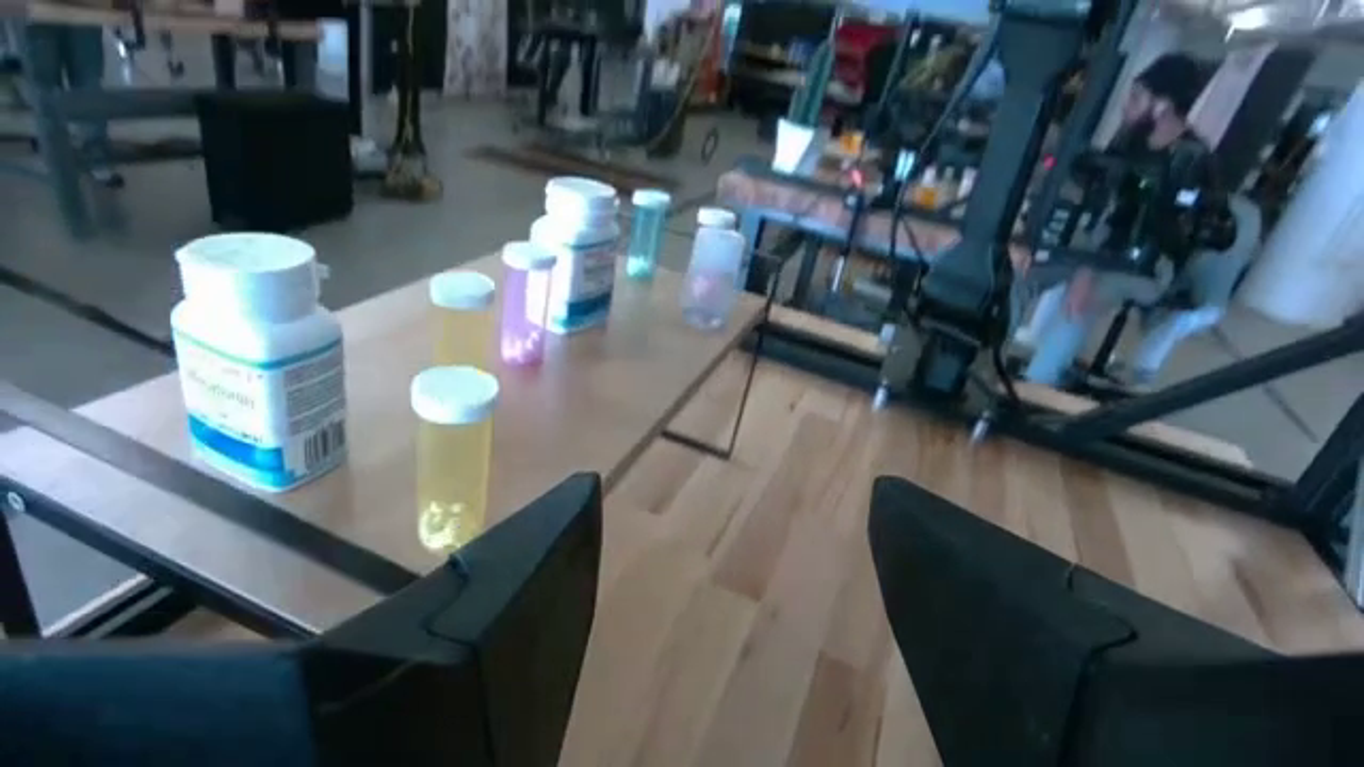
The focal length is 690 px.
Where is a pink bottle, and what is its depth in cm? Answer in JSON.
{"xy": [527, 263], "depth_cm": 33.5}
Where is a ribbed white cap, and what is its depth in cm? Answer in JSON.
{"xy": [452, 390], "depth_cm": 21.1}
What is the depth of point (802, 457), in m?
0.613
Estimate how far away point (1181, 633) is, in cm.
6.1
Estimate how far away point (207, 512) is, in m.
0.231
